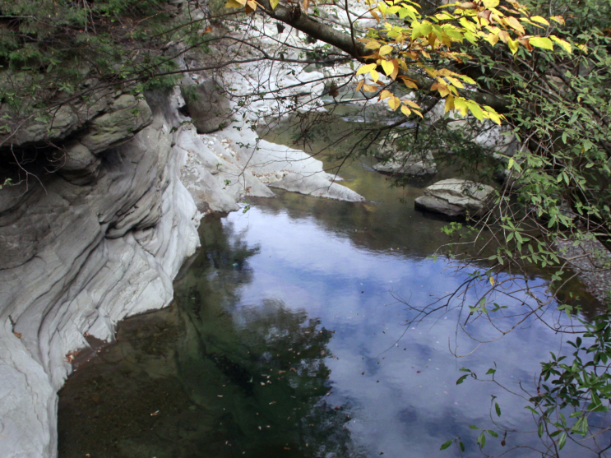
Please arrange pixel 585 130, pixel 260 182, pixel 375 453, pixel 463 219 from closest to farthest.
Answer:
pixel 585 130 → pixel 375 453 → pixel 463 219 → pixel 260 182

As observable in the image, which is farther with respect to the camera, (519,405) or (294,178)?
(294,178)

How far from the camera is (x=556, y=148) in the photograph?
132 inches

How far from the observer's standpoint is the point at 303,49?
14.2ft

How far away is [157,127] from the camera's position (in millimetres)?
9423

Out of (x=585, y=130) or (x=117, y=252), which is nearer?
(x=585, y=130)

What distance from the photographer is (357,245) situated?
35.1 feet

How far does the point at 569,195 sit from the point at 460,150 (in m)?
1.80

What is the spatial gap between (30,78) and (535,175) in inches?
221

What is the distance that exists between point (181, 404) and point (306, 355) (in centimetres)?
193

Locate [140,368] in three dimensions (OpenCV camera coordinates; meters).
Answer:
(-2.24, 1.92, 6.52)

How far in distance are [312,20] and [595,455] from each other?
5723 millimetres

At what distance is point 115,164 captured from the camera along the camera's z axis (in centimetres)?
781

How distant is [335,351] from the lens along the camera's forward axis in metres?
7.07

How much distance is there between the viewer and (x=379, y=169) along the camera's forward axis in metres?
15.6

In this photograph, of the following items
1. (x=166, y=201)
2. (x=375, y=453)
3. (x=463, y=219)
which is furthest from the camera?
(x=463, y=219)

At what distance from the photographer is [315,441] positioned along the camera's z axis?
542cm

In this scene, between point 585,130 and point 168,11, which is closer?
point 585,130

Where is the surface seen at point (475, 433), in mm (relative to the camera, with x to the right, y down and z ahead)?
(2162, 2599, 5720)

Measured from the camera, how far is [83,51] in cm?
626

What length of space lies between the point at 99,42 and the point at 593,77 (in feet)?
17.4

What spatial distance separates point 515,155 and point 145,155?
7.04 m

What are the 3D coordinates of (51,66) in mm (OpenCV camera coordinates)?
(-3021, -1937, 5934)
